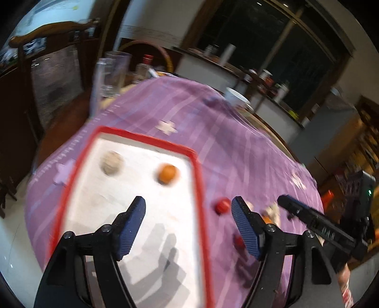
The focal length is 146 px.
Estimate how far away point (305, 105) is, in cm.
143.5
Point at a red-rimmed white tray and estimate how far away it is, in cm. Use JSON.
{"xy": [200, 189], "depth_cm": 24.1}
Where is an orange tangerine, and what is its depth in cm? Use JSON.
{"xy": [168, 173], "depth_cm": 23.3}
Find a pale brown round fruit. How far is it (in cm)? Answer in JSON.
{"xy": [111, 163], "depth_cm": 20.1}
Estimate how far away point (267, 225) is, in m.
0.072
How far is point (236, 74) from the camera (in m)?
1.330
